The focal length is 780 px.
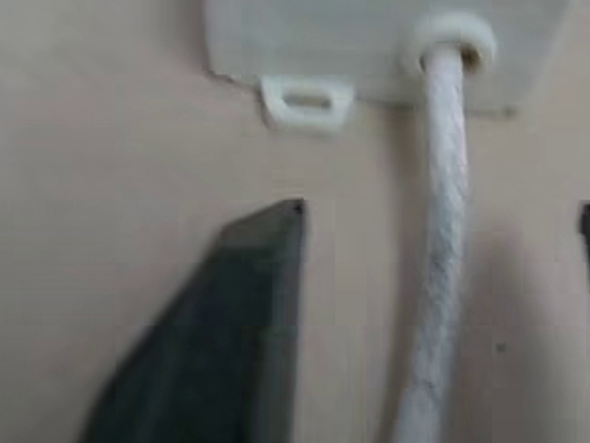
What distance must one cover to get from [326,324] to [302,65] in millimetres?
44

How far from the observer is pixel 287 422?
0.091 metres

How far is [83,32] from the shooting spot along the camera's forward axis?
130mm

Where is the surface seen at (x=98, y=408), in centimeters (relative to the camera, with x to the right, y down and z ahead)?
(-1.6, 1.6, 6.8)

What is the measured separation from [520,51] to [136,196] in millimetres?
64

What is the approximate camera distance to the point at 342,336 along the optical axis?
107 millimetres

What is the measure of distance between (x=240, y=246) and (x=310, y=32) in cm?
5.0

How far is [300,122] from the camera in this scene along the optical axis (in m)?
0.126

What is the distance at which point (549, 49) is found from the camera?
0.392 ft

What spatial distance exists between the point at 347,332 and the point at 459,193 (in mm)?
27

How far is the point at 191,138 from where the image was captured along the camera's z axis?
123mm

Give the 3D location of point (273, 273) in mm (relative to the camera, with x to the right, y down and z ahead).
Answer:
(-2, 5, 78)

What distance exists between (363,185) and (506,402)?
0.132ft

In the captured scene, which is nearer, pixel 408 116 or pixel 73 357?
pixel 73 357

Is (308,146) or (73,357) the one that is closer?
(73,357)

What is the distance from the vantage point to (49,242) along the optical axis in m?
0.111

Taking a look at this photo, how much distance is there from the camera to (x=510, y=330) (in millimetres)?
109

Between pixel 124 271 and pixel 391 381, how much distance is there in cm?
3.9

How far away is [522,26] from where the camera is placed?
0.116 m

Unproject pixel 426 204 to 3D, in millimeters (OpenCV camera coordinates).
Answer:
(21, -3, 122)
